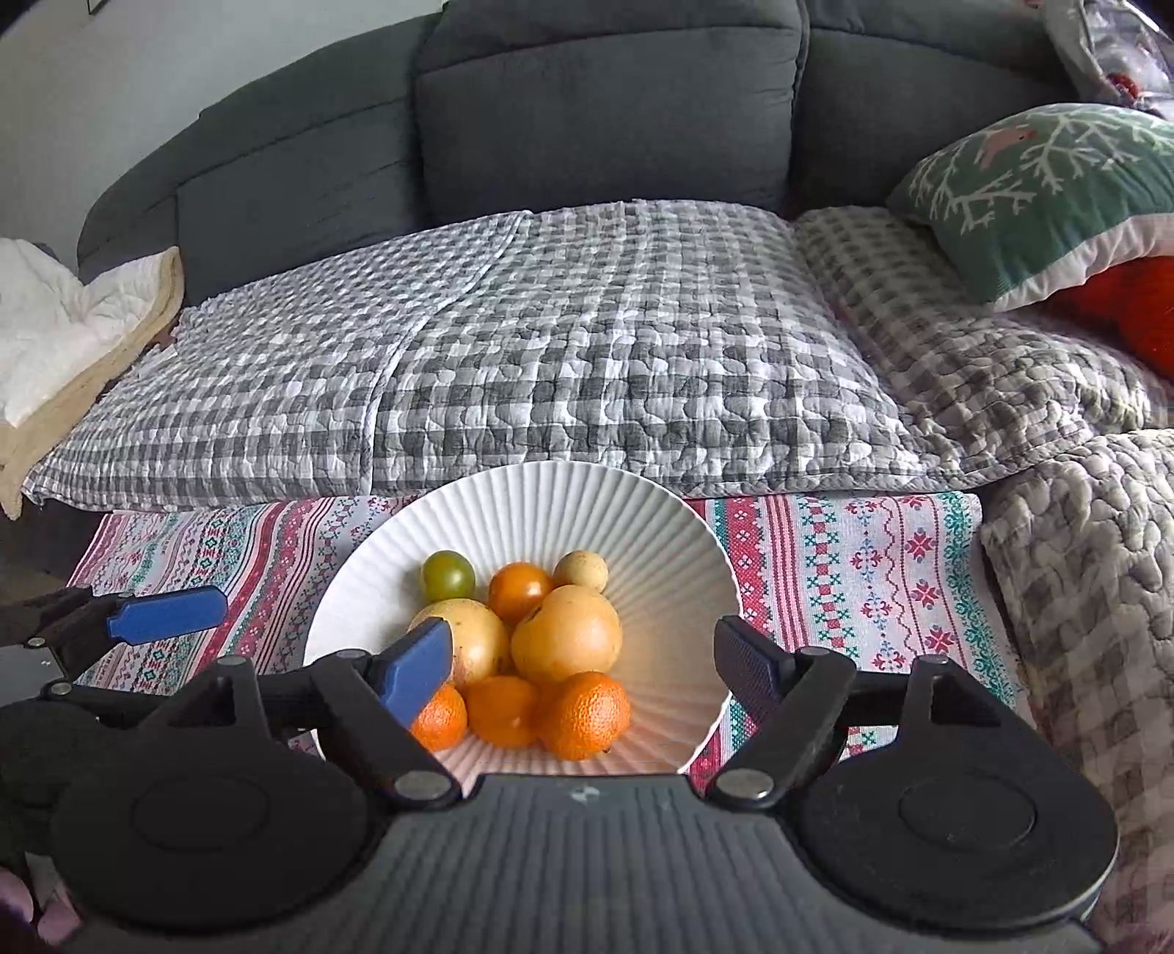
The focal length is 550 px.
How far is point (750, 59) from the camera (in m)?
0.517
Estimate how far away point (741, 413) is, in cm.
31.2
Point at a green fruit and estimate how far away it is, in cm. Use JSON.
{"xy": [446, 574], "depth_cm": 26.6}
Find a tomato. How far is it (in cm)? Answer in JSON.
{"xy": [519, 588], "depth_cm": 26.0}
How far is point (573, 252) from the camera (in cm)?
55.3
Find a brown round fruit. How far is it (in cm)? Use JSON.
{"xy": [572, 634], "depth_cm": 22.2}
